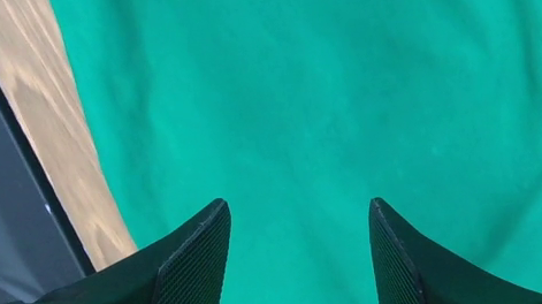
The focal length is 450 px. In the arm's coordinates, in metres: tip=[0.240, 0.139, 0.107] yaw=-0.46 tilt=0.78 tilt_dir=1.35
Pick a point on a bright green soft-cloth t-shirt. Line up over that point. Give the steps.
Bright green soft-cloth t-shirt: pixel (303, 44)
Spot straight below the gripper: (345, 166)
Offset right in the image ≈ -0.022 m
Offset up in the image ≈ 0.064 m
Image right, in the arm's axes = (cos(yaw), sin(yaw)) = (cos(-0.46), sin(-0.46)) = (0.896, -0.444)
Image up, in the arm's axes = (-sin(yaw), cos(yaw)) = (0.444, 0.896)
Move = offset right · image right + offset up · image up = -0.022 · (0.896, -0.444) + 0.064 · (0.444, 0.896) = (0.009, 0.067) m
Goal = tip + move = (0.240, 0.139) + (0.009, 0.067) = (0.249, 0.206) m
Length of the move = √(0.009² + 0.067²) = 0.068 m
Lined up already (within 0.02 m)? 0.068 ≥ 0.02, so no
